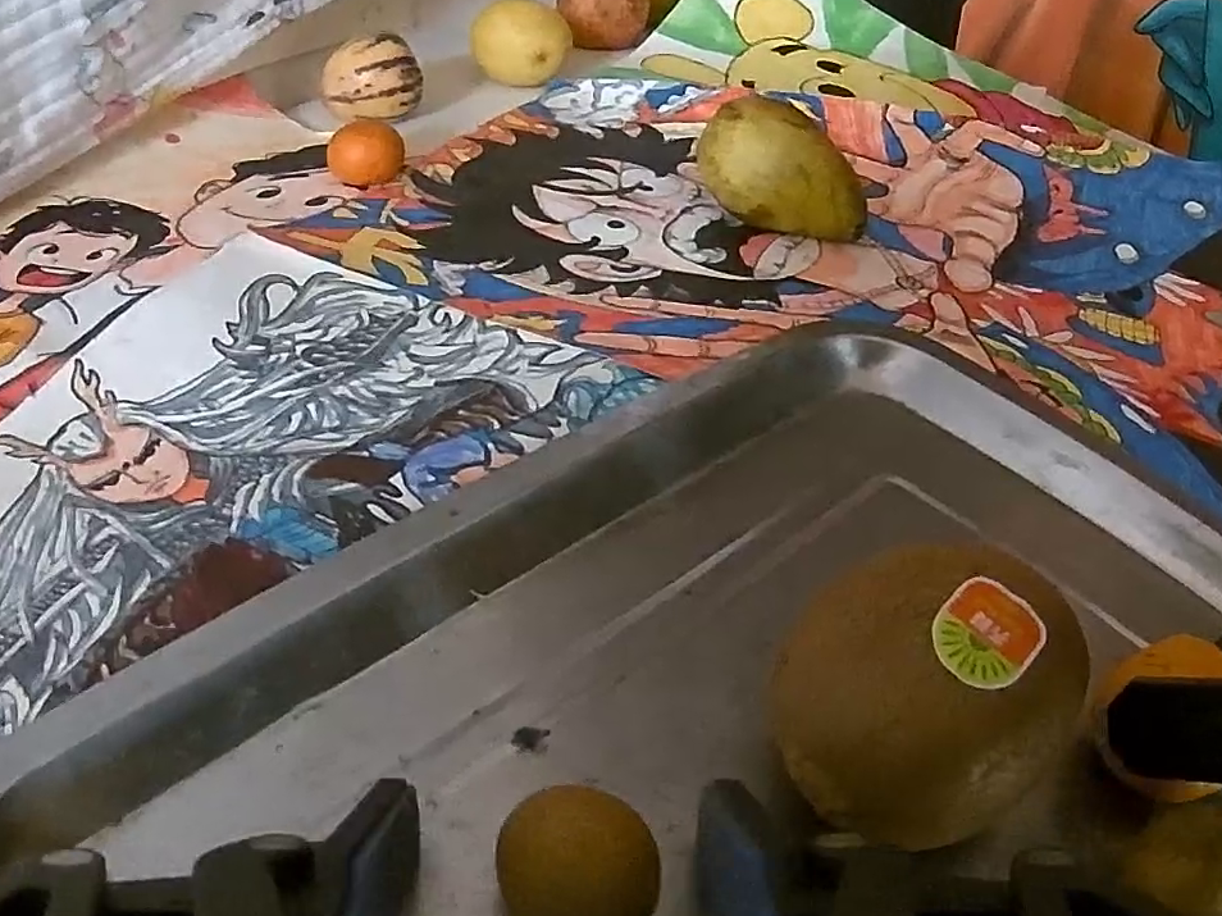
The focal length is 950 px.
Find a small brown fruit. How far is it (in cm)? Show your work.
Location: (579, 870)
Endpoints: (496, 879), (661, 879)
Span in pixels = 661 − 496 = 165 px
Real span ≈ 2.8 cm
Distance = focal length × real span / span in pixels = 950 × 2.8 / 165 = 16.1 cm
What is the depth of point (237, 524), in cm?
22.6
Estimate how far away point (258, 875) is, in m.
0.10
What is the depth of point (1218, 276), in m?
0.33
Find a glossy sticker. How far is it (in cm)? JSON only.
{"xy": [989, 646], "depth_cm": 14.7}
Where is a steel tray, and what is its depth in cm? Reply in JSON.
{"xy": [320, 579], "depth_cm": 19.6}
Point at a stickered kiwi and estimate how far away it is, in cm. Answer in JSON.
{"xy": [929, 695], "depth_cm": 14.6}
